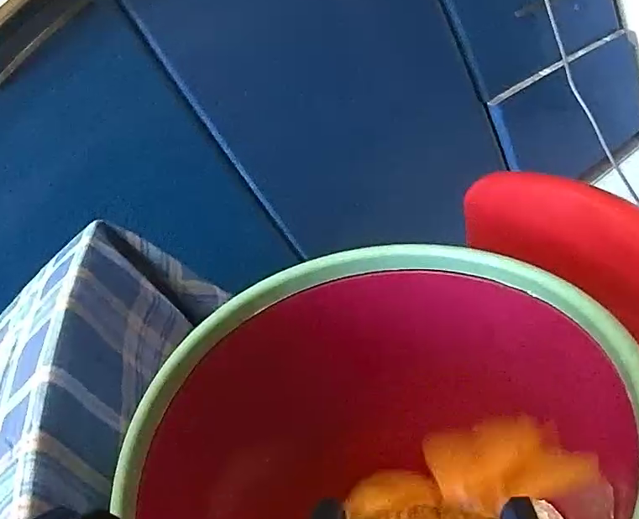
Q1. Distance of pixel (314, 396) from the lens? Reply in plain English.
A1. Close to 30.9cm.

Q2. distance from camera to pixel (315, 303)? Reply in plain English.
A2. Maybe 29.1cm.

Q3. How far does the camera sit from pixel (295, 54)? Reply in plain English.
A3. The depth is 65.5cm.

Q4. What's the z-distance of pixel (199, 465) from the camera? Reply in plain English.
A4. Estimated at 26.1cm.

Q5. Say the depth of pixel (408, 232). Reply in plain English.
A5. 83.9cm, roughly.

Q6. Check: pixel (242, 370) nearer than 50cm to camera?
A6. yes

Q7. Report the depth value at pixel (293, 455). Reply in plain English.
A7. Estimated at 31.0cm.

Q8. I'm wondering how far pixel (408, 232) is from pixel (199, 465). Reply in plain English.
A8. They're about 63.5cm apart.

